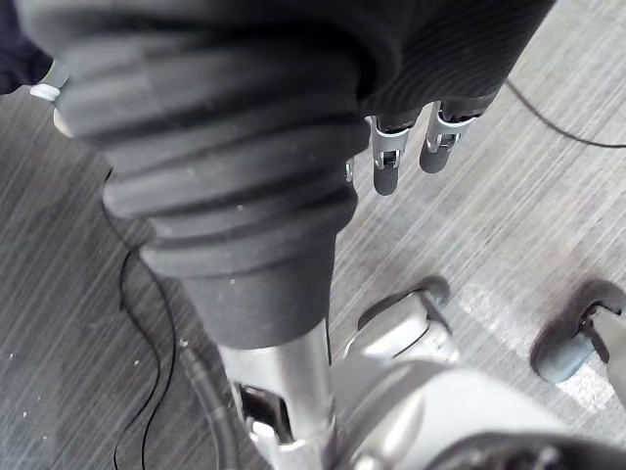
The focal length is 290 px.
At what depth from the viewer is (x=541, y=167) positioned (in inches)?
20.09

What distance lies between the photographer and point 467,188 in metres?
0.538

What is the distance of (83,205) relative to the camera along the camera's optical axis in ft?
2.425

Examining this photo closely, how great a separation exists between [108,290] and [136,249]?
132 millimetres

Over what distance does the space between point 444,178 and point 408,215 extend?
0.092m

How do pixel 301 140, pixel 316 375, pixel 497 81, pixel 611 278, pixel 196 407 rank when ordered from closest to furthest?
1. pixel 301 140
2. pixel 316 375
3. pixel 497 81
4. pixel 611 278
5. pixel 196 407

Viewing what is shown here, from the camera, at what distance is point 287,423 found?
0.072 meters

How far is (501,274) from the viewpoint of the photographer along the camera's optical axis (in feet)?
1.731

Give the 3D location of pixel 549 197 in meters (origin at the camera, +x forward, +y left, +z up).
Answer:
(0.509, -0.423, 0.087)

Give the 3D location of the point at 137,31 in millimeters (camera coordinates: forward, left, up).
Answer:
(40, 23, 29)

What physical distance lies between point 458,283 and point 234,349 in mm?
565

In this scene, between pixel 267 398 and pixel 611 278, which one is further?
pixel 611 278

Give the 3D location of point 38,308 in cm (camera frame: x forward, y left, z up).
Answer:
(77.8, 69.8, -16.2)

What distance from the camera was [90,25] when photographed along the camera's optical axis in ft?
0.134

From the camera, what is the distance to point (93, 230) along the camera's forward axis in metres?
0.734

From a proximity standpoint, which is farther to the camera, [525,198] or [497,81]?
[525,198]

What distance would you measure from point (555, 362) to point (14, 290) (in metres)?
1.255

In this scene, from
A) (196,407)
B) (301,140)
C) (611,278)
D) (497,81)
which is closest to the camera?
(301,140)

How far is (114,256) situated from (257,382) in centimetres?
79.2

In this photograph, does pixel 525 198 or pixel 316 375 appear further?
pixel 525 198

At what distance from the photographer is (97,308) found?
735 mm

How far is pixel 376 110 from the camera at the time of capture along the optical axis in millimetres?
106

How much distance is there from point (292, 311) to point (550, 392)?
2.213ft
